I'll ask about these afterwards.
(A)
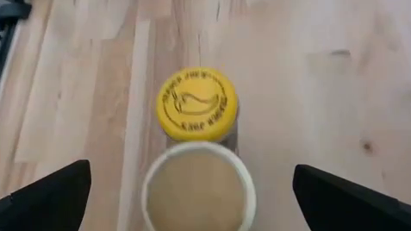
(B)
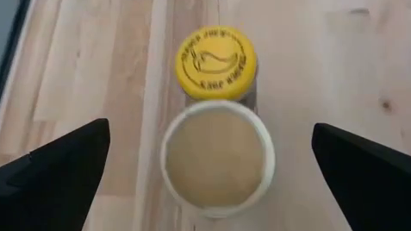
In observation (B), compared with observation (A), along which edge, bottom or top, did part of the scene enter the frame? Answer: Bottom
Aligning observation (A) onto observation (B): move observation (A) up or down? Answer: Up
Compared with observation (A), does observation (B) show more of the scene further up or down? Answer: Down
